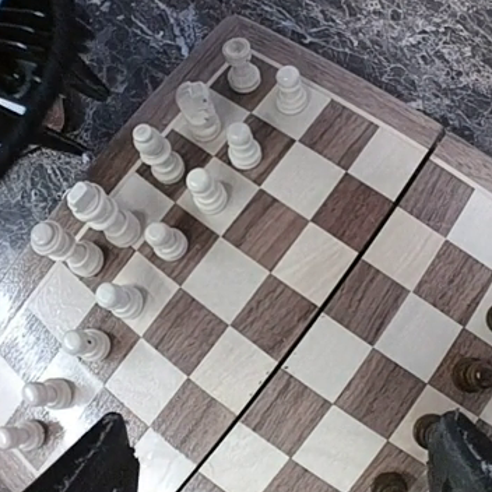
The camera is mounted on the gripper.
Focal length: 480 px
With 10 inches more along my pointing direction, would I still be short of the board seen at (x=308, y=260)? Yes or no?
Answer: no
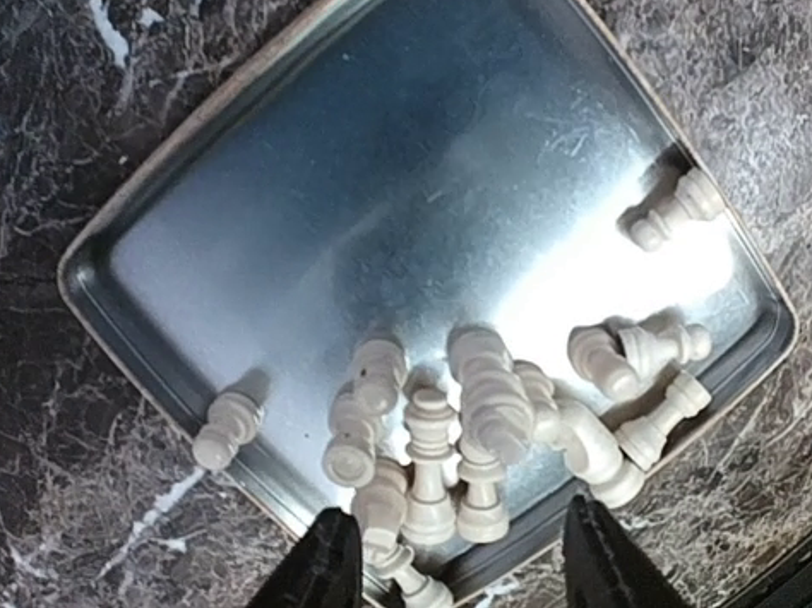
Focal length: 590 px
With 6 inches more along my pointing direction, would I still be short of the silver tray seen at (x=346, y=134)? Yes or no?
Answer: no
